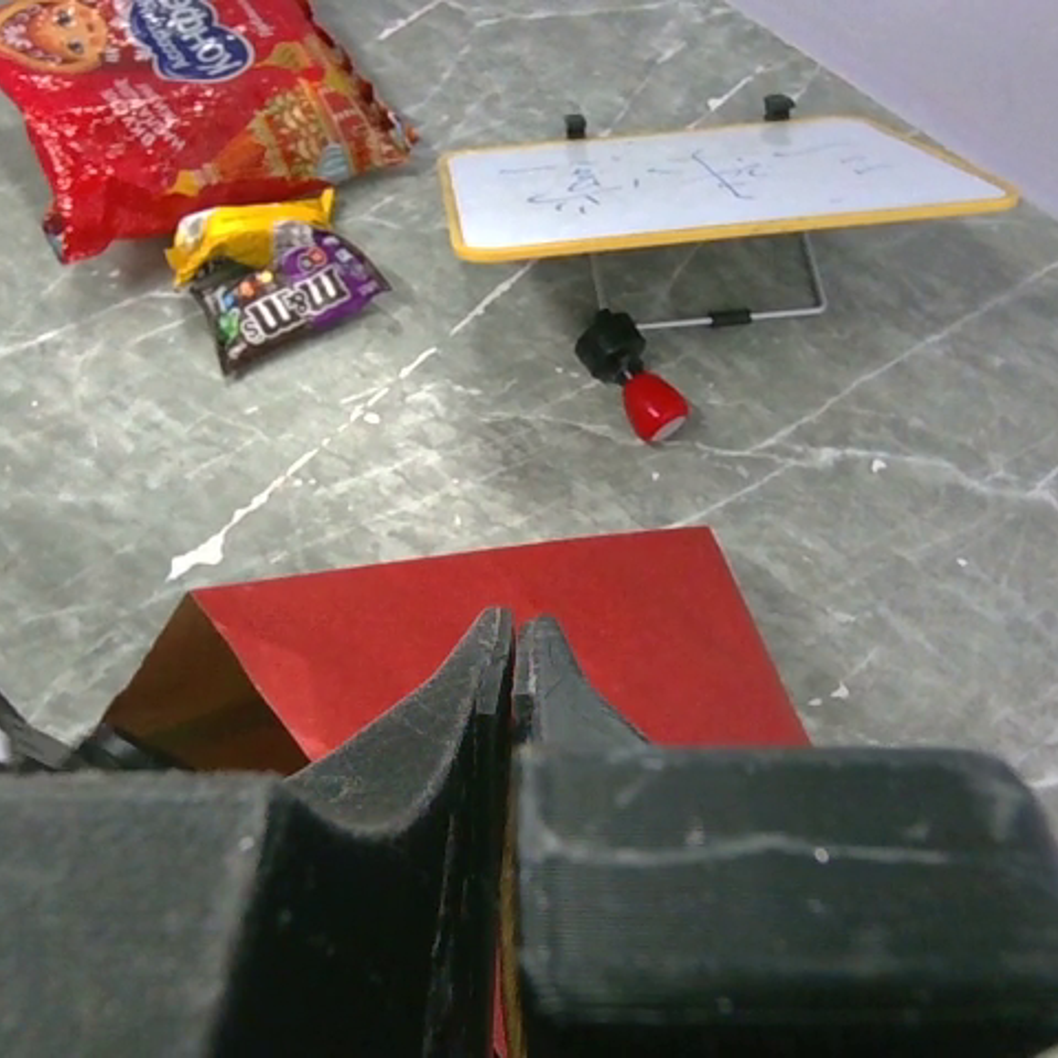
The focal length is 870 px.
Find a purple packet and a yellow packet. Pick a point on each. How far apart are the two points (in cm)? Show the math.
Purple packet: pixel (320, 281), depth ~ 54.0 cm
Yellow packet: pixel (252, 236), depth ~ 53.4 cm
Offset in the image plane ~ 4.9 cm
Depth offset = 54.0 - 53.4 = 0.6 cm
Straight-line distance = sqrt(offset in the image plane**2 + depth offset**2) = sqrt(4.9**2 + 0.6**2) = 4.9 cm
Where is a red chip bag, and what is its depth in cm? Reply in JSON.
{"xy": [168, 109], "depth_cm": 52.8}
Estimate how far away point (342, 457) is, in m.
0.53
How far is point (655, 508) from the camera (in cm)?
52.3
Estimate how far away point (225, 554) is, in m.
0.50
